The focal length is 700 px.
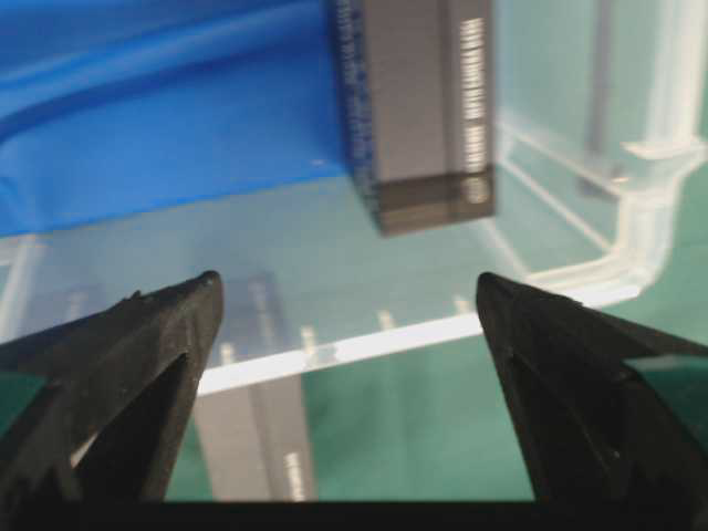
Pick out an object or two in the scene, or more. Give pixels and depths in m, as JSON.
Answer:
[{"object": "box", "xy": [420, 111], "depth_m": 0.278}]

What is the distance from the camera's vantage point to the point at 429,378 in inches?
19.19

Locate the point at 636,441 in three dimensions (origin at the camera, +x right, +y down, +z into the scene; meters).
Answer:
(0.038, 0.024, 0.091)

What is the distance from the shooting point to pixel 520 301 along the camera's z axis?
5.42 inches

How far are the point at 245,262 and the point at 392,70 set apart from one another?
11.1cm

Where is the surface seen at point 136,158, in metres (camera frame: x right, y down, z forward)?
(-0.104, -0.051, 0.355)

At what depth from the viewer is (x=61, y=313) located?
0.970 feet

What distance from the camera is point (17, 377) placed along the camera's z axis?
0.332 feet

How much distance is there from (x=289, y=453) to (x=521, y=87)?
0.744 feet

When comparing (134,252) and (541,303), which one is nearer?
(541,303)

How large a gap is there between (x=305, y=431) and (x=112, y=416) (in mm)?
259

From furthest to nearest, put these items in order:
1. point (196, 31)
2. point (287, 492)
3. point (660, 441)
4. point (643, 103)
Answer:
point (287, 492)
point (196, 31)
point (643, 103)
point (660, 441)

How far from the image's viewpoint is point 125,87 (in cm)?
34.0

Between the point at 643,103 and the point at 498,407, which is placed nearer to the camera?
the point at 643,103

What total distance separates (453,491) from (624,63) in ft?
1.22

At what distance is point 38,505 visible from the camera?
92 millimetres

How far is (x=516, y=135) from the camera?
0.37 m

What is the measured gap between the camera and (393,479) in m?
0.52
